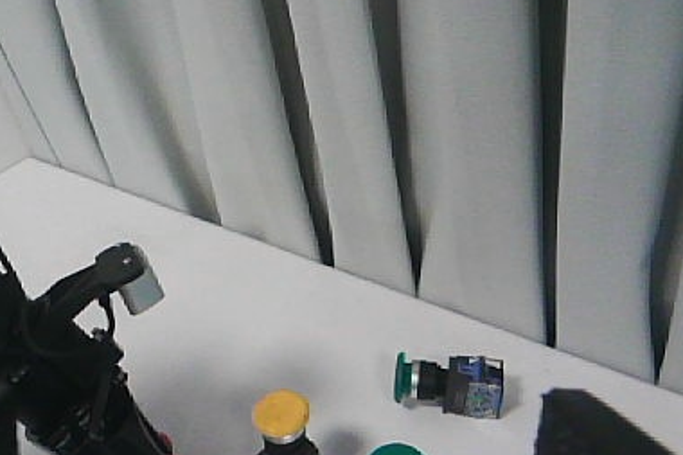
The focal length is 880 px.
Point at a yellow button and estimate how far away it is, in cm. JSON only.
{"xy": [283, 410], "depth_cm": 57.2}
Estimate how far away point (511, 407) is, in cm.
64.7
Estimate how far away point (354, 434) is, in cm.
64.9
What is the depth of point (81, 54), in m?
0.846
